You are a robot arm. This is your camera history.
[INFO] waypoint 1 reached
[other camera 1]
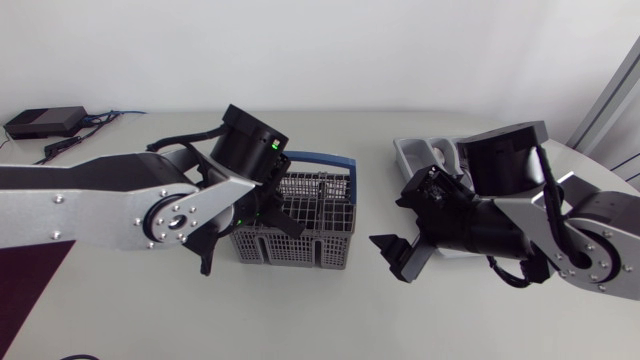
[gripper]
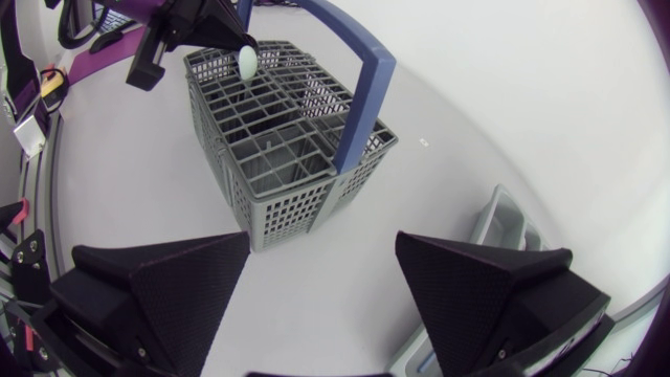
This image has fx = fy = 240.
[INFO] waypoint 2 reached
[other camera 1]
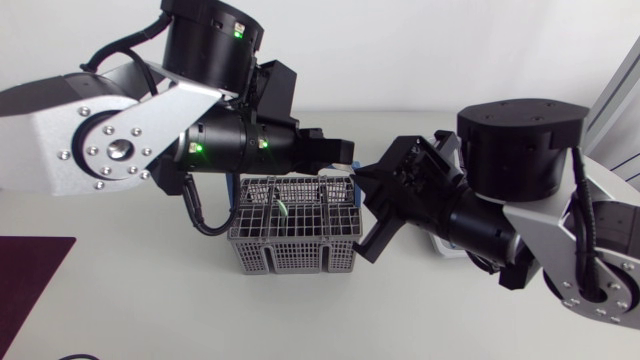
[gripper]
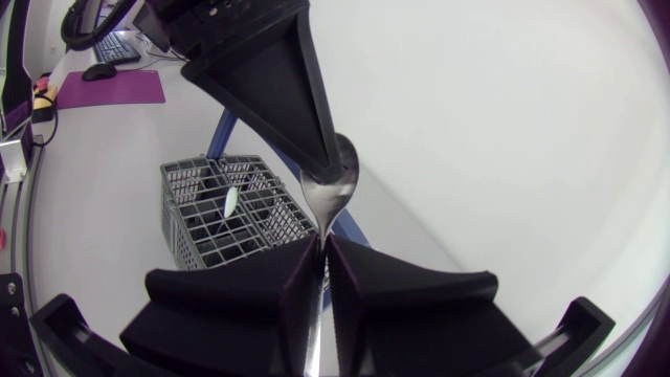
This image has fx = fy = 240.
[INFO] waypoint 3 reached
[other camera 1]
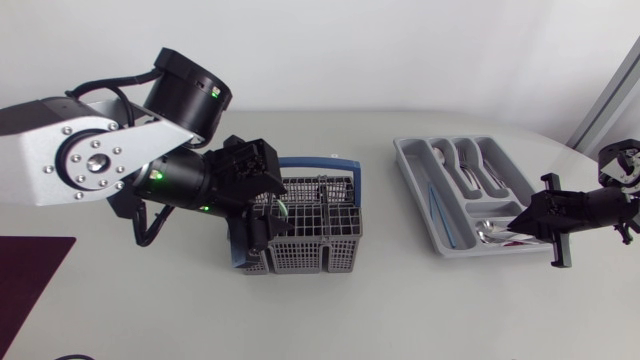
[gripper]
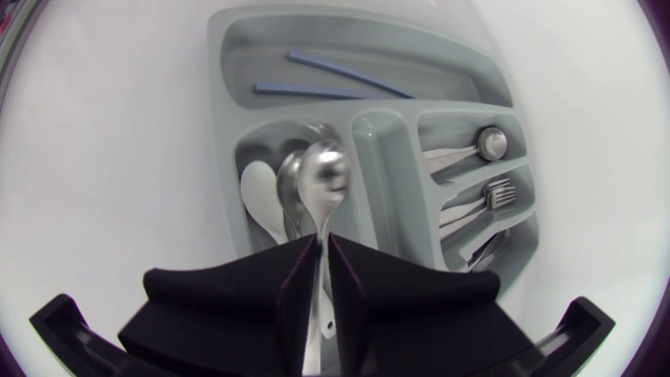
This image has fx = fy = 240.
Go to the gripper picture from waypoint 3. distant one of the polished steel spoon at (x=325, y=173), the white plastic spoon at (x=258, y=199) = the white plastic spoon
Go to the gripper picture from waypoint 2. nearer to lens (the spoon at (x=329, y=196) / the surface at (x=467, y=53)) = the spoon at (x=329, y=196)
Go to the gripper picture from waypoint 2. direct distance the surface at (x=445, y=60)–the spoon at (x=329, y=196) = 29.3 inches
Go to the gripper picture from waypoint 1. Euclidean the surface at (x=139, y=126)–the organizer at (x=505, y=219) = 31.8 inches
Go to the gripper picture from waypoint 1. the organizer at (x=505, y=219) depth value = 16.3 inches
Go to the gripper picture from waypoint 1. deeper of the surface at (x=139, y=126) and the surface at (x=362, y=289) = the surface at (x=139, y=126)
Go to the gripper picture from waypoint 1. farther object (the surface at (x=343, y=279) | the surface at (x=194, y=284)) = the surface at (x=343, y=279)
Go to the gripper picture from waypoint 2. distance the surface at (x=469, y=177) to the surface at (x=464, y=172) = 0.9 inches
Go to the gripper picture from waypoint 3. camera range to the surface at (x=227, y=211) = 4.2 inches
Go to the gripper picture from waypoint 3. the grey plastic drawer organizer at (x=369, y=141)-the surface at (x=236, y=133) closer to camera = the surface at (x=236, y=133)
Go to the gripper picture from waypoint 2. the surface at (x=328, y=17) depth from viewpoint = 26.5 inches
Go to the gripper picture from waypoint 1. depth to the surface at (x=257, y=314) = 10.3 inches
